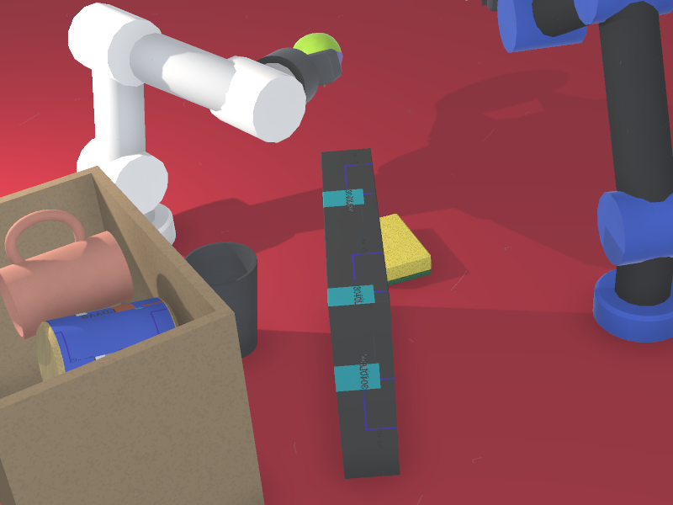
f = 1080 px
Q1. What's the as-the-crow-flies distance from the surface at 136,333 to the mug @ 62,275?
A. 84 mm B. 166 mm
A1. A

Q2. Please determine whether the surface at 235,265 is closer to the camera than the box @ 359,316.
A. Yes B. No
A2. B

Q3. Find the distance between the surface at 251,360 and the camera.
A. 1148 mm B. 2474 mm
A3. A

